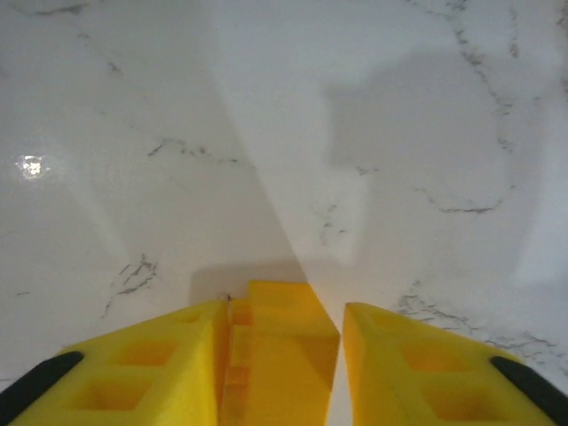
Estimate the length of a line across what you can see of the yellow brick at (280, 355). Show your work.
Real span ≈ 2.5 cm
Edges: (229, 351), (336, 361)
Span in the image = √((336 - 229)² + (361 - 351)²) = 107 px
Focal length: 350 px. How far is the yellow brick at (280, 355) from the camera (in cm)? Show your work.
Distance from the camera = focal length · real span / span in the image = 350 · 2.5 / 107 = 8.2 cm
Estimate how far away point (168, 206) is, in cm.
9.7
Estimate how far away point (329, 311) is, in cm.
11.1
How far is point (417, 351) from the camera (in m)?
0.07
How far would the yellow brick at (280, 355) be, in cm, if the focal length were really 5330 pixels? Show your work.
Distance from the camera = focal length · real span / span in the image = 5330 · 2.5 / 107 = 124.5 cm
